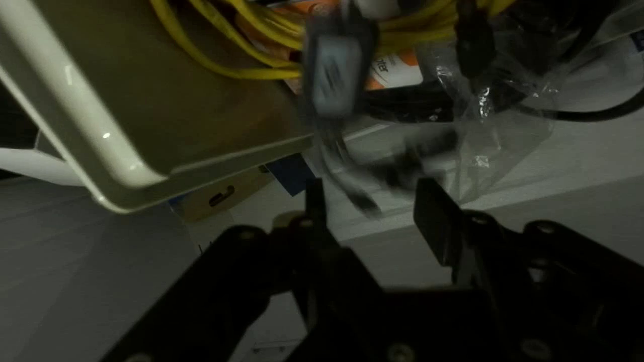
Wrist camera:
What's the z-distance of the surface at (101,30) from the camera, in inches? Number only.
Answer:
5.5
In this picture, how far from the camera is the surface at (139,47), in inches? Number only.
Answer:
6.1
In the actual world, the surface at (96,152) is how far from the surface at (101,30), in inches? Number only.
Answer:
1.9
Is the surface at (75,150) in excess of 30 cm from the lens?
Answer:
no
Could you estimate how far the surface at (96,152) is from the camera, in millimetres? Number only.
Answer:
128
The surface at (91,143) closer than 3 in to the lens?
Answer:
no
